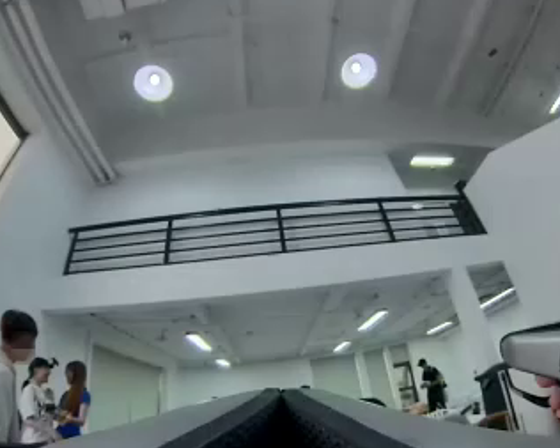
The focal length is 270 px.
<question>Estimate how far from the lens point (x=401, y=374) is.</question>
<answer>about 562 cm</answer>
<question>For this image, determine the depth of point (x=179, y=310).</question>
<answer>about 351 cm</answer>
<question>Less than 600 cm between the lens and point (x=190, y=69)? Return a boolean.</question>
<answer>true</answer>
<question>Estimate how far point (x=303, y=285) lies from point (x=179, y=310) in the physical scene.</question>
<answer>about 189 cm</answer>
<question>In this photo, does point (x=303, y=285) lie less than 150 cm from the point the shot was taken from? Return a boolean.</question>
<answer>false</answer>
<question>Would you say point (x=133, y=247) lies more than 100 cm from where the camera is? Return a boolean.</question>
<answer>true</answer>
